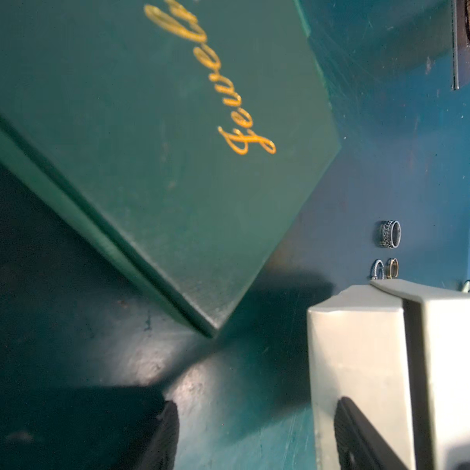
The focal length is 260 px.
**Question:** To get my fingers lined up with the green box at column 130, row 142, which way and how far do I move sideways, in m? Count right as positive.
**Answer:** -0.025

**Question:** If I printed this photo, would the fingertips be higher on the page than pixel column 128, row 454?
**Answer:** yes

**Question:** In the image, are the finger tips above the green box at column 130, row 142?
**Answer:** no

